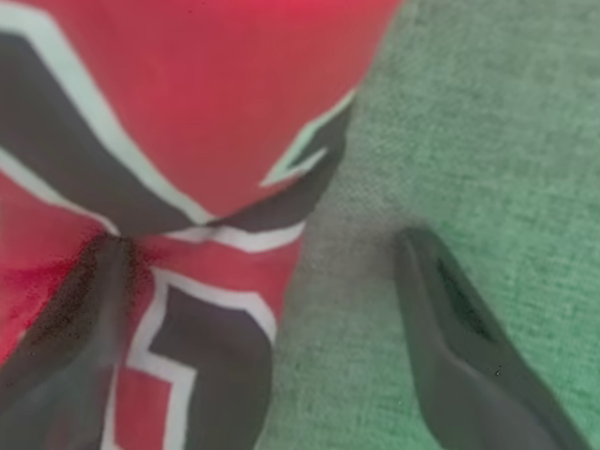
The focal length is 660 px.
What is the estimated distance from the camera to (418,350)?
85 mm

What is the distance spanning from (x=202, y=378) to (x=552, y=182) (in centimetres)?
5.4

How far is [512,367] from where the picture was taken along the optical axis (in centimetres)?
7.8

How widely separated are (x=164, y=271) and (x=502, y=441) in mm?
46

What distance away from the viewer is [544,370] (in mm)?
99

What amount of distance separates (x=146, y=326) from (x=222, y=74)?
4.2 cm

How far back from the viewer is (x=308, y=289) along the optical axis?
0.324 ft

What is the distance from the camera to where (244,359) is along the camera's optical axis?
94 mm

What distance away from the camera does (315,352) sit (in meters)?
0.102

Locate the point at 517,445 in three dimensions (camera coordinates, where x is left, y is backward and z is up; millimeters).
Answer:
(-22, -72, -22)

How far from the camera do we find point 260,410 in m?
0.096

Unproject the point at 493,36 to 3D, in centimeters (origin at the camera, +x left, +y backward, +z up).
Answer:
(-2.6, -8.7, 2.5)

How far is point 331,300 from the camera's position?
0.324ft

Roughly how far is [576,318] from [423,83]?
0.039 m

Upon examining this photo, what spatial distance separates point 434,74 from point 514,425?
44mm

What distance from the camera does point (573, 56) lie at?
8.7cm

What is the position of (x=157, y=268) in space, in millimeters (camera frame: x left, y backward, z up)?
(20, -93, -6)
